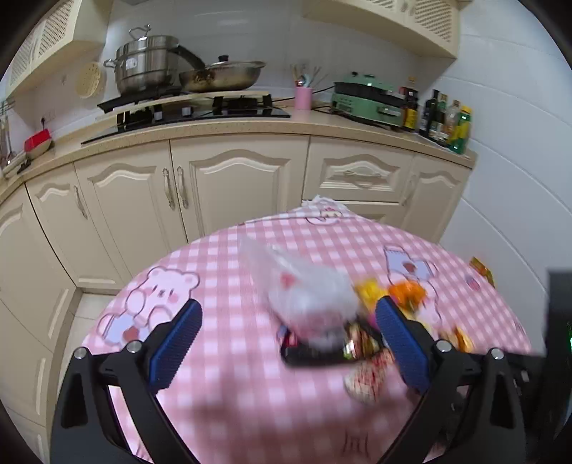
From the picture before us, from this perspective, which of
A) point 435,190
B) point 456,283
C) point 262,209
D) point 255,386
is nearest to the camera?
point 255,386

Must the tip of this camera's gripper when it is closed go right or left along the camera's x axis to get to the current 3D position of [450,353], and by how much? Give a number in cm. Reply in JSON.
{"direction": "right", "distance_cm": 6.2}

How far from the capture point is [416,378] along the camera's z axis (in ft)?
0.199

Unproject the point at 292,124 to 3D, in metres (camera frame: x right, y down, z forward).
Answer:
(0.013, -0.320, 0.557)

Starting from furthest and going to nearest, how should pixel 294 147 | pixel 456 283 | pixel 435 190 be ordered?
pixel 435 190 > pixel 294 147 > pixel 456 283

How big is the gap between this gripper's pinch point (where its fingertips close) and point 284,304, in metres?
0.018

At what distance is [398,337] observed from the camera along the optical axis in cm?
8.3

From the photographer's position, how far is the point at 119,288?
2.730 feet

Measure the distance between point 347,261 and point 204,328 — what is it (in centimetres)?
17.8

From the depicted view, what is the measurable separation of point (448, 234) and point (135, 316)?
1.263 metres

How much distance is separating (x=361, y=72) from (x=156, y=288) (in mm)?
1303

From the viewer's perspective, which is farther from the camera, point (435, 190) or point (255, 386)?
point (435, 190)

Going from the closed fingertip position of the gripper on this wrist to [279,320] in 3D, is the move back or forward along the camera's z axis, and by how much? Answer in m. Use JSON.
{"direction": "forward", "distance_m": 0.063}

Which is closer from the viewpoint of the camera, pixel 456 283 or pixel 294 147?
pixel 456 283

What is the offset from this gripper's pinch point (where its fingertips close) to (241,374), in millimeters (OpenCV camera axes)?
(-37, 73, 19)

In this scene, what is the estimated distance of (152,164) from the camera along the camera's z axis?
54.4 cm

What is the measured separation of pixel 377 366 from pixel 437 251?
0.745 feet

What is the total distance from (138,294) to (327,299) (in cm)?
19.6

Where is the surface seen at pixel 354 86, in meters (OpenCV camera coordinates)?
(0.254, -0.588, 0.676)

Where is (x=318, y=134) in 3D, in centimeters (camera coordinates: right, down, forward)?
(8.7, -30.4, 58.4)

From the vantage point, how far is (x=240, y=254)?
0.838 feet

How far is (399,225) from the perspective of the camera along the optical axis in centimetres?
87.9

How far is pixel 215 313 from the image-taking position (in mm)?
191

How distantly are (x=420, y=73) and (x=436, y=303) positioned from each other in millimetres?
1430

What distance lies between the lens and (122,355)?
57mm

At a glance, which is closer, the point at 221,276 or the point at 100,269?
the point at 221,276

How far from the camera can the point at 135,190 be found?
0.579 meters
